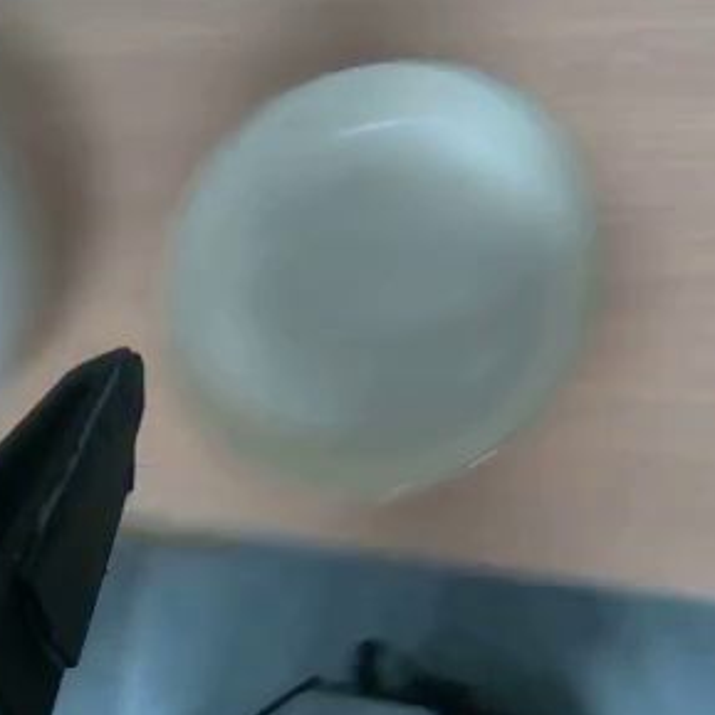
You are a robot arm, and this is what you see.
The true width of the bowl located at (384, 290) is 0.16m.
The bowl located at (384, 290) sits 0.29m from the camera.
